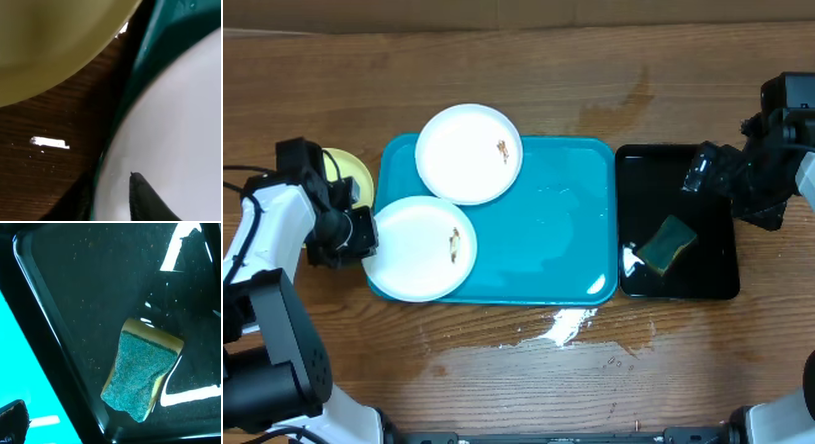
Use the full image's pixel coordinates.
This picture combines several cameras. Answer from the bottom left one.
### To pick up the sponge at column 141, row 374, how wide is it across (m)?
Somewhere near 0.049 m.

